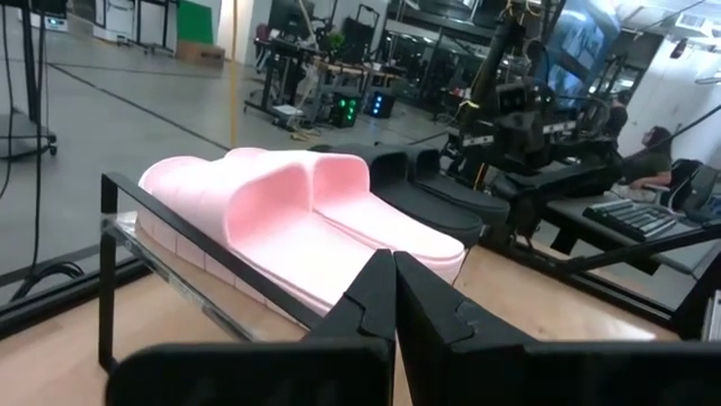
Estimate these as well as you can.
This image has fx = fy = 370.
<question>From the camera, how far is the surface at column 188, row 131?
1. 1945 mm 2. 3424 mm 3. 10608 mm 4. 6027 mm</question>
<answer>2. 3424 mm</answer>
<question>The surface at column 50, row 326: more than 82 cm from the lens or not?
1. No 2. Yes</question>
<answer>1. No</answer>
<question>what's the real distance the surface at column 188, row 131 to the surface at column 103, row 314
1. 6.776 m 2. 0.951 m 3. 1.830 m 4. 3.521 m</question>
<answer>4. 3.521 m</answer>
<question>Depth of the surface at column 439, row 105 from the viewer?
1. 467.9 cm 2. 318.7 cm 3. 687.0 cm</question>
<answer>1. 467.9 cm</answer>
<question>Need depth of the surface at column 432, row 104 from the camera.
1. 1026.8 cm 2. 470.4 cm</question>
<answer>2. 470.4 cm</answer>
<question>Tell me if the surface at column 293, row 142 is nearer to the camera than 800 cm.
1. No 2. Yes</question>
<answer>2. Yes</answer>
